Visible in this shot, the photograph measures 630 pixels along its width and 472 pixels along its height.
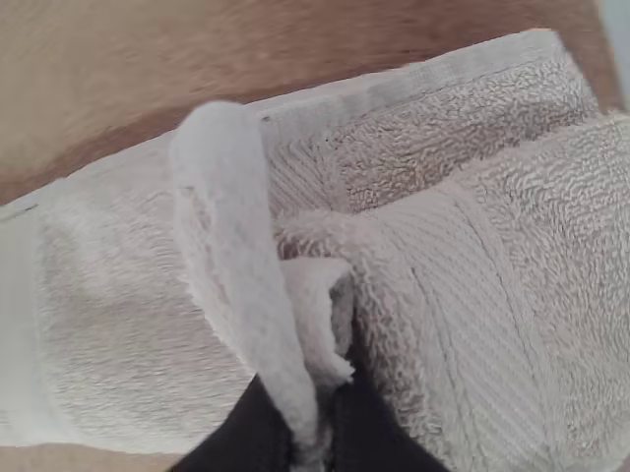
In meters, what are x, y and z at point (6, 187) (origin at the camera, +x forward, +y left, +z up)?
(0.181, 0.127, 0.025)

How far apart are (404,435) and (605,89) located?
0.424ft

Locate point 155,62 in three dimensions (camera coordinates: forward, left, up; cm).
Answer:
(16.1, 5.5, 6.1)

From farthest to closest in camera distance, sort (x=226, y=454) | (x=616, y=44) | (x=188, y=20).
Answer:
(x=188, y=20) → (x=616, y=44) → (x=226, y=454)

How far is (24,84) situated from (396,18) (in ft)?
0.46

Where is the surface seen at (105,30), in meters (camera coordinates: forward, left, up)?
(0.161, 0.076, 0.076)

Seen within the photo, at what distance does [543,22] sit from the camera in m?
0.14

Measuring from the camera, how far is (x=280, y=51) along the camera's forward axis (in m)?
0.15

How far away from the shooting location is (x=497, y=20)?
140 mm

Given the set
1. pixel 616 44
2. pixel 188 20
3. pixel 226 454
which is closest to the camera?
pixel 226 454

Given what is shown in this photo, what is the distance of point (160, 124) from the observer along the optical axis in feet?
0.54

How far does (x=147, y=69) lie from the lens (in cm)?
16.2

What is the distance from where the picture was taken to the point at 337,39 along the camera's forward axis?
0.493ft

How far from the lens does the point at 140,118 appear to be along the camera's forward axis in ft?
0.54

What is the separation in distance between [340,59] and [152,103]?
0.06 m

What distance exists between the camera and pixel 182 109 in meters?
0.16

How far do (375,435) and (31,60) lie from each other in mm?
187

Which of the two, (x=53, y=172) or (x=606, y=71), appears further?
(x=53, y=172)

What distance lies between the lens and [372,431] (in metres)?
0.06

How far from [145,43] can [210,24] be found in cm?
2.4

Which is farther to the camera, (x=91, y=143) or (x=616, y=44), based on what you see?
(x=91, y=143)

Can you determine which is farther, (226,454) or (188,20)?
(188,20)
